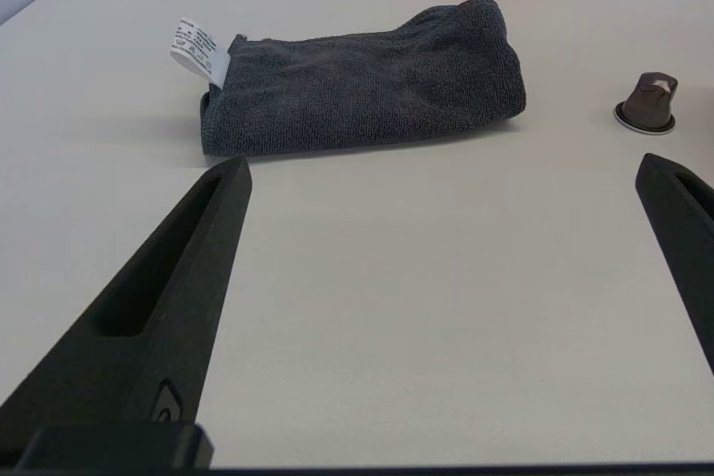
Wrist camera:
Can u tell how long the blue-grey cloth @ (420,82) is
Report lengths in centimeters. Format: JSON

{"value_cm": 18.0}

Can you tell how far the blue-grey cloth @ (420,82) is from the camera? Report lengths in centimeters. Format: JSON

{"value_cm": 30.4}

